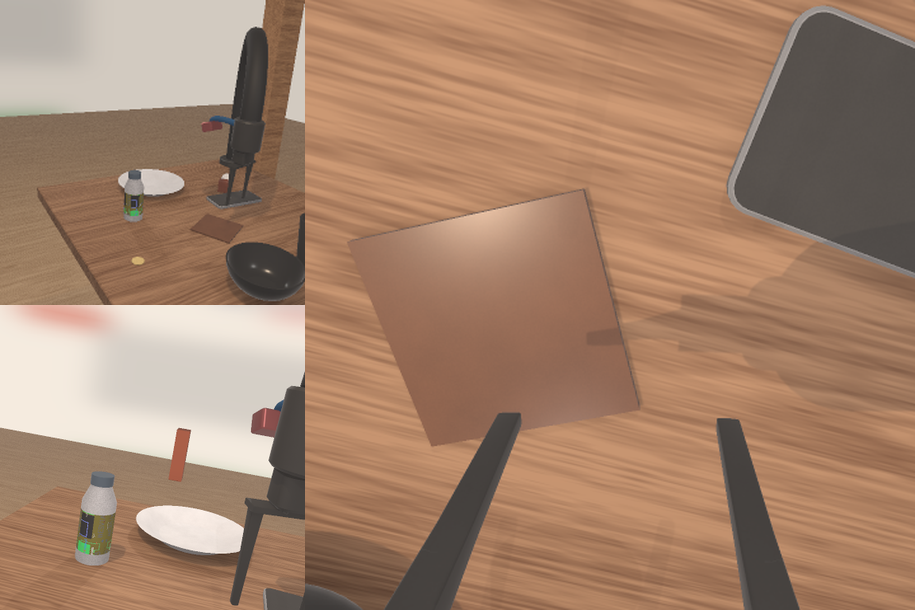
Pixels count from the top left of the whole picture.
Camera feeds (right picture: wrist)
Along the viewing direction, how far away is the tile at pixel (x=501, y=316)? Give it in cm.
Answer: 22.2 cm
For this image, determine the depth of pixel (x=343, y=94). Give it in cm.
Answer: 20.2 cm
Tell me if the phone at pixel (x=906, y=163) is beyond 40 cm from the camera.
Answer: no
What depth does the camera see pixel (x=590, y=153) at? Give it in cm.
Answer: 20.0 cm
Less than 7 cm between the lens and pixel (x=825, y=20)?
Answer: no
